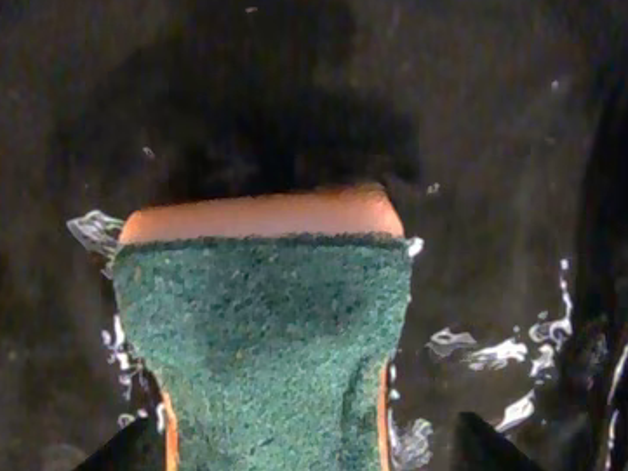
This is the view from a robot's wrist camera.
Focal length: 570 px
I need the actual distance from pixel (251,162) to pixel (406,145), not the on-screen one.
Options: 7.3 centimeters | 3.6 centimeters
3.6 centimeters
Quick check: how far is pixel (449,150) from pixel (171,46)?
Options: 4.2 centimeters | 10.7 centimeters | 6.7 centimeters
6.7 centimeters
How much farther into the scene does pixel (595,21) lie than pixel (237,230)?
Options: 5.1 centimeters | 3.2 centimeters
3.2 centimeters
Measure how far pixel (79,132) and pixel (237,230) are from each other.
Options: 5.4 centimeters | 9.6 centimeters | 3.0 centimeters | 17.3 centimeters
5.4 centimeters
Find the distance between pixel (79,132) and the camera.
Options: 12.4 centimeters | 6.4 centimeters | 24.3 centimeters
12.4 centimeters
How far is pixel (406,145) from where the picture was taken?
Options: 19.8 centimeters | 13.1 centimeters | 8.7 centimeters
13.1 centimeters
